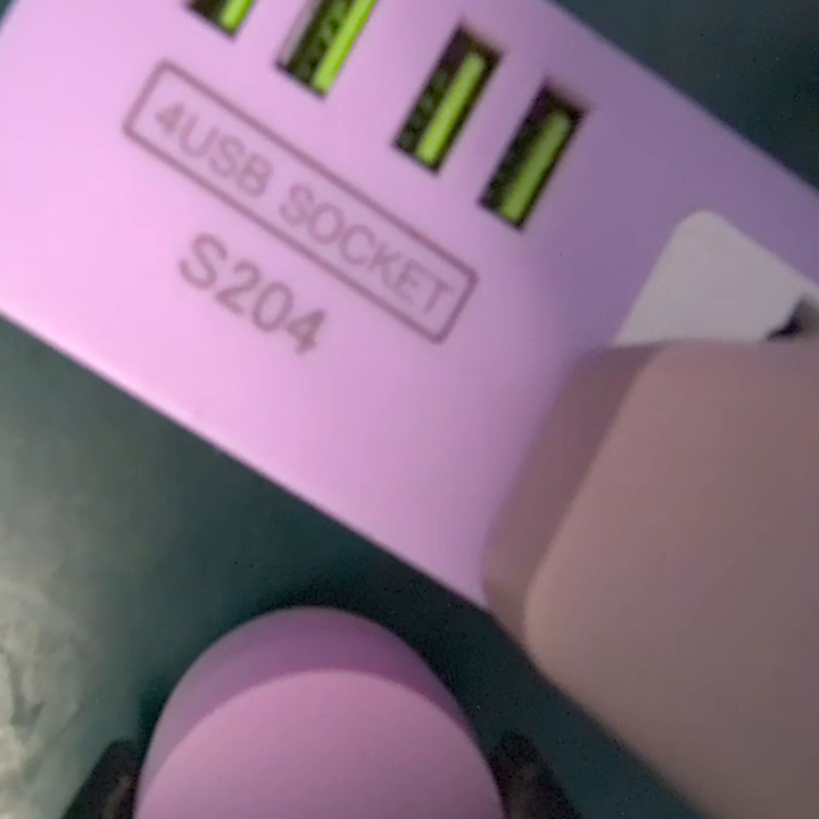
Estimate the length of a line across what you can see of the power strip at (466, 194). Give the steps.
Real span ≈ 5.5 cm
Edge pixels: (267, 474), (586, 27)
Apparent span = √((586 − 267)² + (474 − 27)²) = 549 px
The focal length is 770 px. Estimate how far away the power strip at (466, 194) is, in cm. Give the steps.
Depth = focal length × real span ÷ apparent span = 770 × 5.5 ÷ 549 = 7.7 cm
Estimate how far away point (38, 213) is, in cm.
7.8
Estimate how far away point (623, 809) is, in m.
0.109
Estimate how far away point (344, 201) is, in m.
0.079
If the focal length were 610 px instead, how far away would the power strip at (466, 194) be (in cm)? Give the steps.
Depth = focal length × real span ÷ apparent span = 610 × 5.5 ÷ 549 = 6.1 cm
